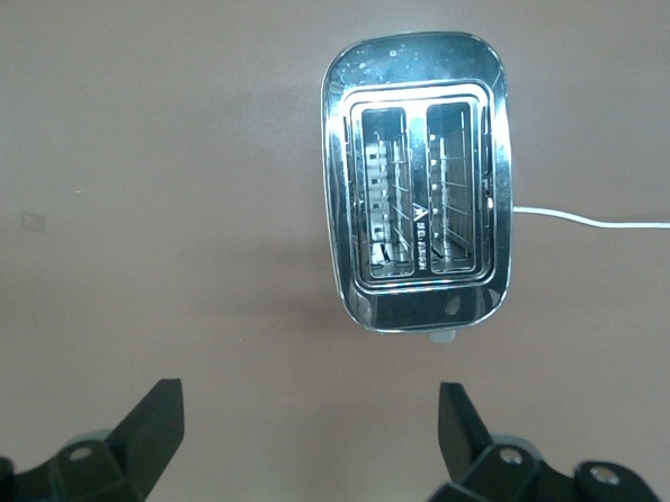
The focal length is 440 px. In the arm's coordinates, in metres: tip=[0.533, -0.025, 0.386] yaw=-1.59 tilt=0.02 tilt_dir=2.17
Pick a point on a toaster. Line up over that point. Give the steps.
Toaster: pixel (414, 226)
Spot straight below the gripper: (334, 270)
Error right in the image ≈ 0.068 m
Error up in the image ≈ 0.037 m
Image right, in the arm's axes = (cos(yaw), sin(yaw)) = (cos(-1.59), sin(-1.59)) = (-0.019, -1.000)
Image up, in the arm's axes = (-sin(yaw), cos(yaw)) = (1.000, -0.019)
Move = error right * image right + error up * image up = 0.068 * (-0.019, -1.000) + 0.037 * (1.000, -0.019) = (0.036, -0.069) m
Goal = tip + move = (0.533, -0.025) + (0.036, -0.069) = (0.569, -0.094) m
Length of the move = sqrt(0.036^2 + (-0.069)^2) = 0.078 m
Lined up already (within 0.02 m)? 0.078 >= 0.02, so no
